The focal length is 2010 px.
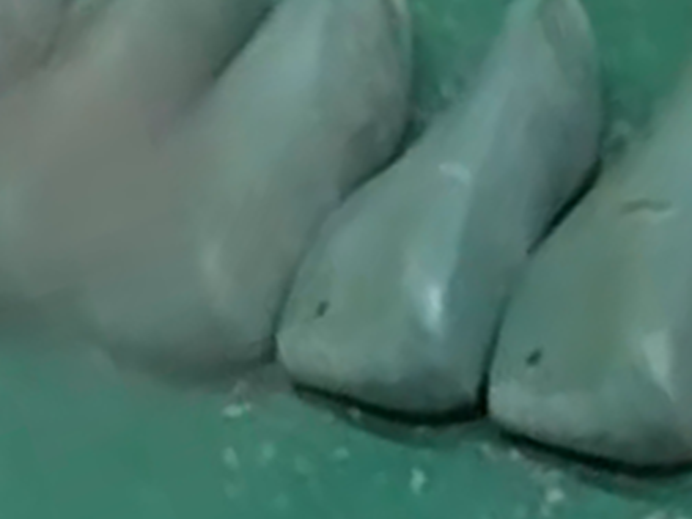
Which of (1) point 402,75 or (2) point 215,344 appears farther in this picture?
(1) point 402,75

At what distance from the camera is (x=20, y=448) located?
2.698ft

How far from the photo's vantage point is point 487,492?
769mm

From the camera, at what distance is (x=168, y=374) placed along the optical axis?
2.749 ft

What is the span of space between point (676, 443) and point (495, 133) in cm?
16.0

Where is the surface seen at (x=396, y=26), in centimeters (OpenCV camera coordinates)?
(2.4, -10.9, 94.7)

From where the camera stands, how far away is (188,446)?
2.665ft

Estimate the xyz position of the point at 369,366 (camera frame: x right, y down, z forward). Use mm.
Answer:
(9, 42, 787)

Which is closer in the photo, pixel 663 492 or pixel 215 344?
pixel 663 492

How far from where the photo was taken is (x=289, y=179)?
86.4 centimetres

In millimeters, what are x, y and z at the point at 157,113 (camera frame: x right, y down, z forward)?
(-83, -64, 897)

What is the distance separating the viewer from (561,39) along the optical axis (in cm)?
87.7

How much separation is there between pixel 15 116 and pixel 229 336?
6.32 inches

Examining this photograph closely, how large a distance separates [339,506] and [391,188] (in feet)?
0.46

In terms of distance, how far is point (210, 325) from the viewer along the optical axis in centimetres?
84.5

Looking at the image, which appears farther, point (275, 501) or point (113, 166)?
point (113, 166)

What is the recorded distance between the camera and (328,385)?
79.8 cm

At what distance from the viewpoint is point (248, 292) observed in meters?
0.85

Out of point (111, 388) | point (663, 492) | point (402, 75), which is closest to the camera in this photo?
point (663, 492)

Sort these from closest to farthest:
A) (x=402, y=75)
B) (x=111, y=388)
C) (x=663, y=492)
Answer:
(x=663, y=492), (x=111, y=388), (x=402, y=75)

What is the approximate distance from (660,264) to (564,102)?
11.7cm

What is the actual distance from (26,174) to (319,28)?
0.15 m

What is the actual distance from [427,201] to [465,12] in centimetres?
22.4
